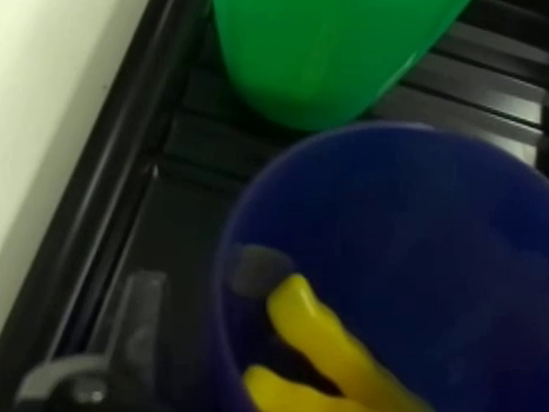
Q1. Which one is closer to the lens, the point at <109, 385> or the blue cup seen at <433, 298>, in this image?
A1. The point at <109, 385>

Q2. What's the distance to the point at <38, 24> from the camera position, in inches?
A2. 10.5 inches

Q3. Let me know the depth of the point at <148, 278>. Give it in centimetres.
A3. 14.9 centimetres

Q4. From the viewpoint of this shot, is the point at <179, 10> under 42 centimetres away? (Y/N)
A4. Y

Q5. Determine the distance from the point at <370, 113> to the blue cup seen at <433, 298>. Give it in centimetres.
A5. 8.3 centimetres

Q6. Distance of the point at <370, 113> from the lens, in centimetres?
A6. 26.8 centimetres

